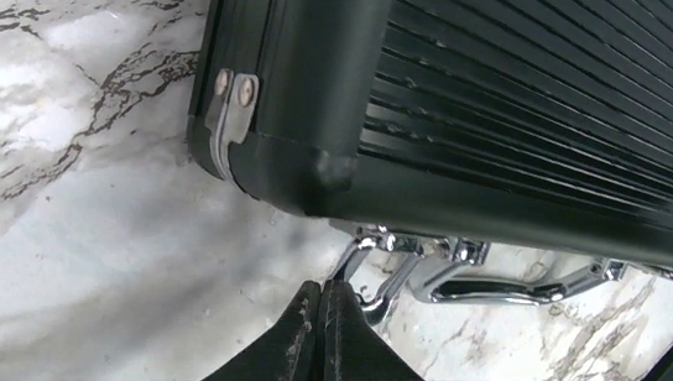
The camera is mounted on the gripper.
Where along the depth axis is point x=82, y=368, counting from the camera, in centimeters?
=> 14.8
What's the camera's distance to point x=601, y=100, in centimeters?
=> 15.2
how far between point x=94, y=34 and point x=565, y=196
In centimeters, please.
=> 13.2
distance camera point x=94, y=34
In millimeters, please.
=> 136
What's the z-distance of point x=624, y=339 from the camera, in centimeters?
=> 33.6
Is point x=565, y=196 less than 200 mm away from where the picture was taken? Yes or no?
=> Yes.
